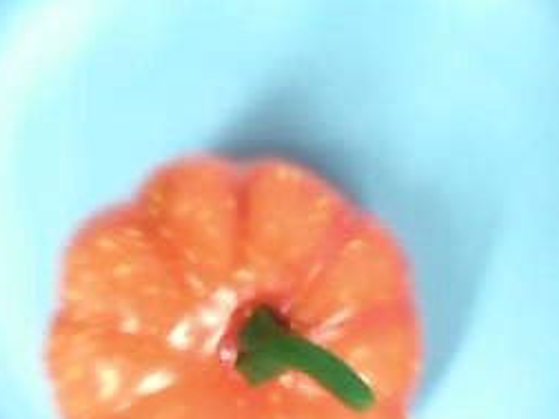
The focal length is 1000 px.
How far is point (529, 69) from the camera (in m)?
0.245
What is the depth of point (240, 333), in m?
0.184
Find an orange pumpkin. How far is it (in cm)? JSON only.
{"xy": [234, 355], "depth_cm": 18.5}
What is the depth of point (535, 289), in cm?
24.0
